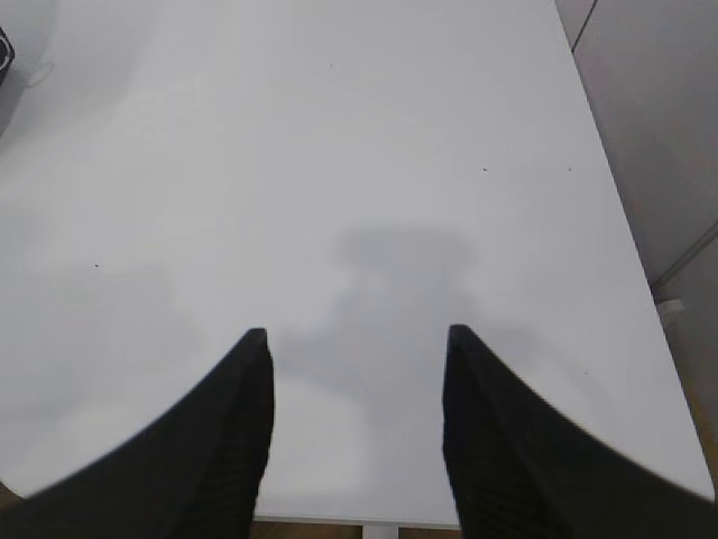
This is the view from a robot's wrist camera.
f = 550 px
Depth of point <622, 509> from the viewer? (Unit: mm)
The depth is 60 millimeters.
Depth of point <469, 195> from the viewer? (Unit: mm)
The depth is 451 millimeters.
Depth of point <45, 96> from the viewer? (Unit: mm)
The depth is 469 millimeters.
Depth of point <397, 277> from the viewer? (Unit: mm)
The depth is 399 millimeters.
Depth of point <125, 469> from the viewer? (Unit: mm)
The depth is 69 millimeters.
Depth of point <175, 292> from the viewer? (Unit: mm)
The depth is 376 millimeters.
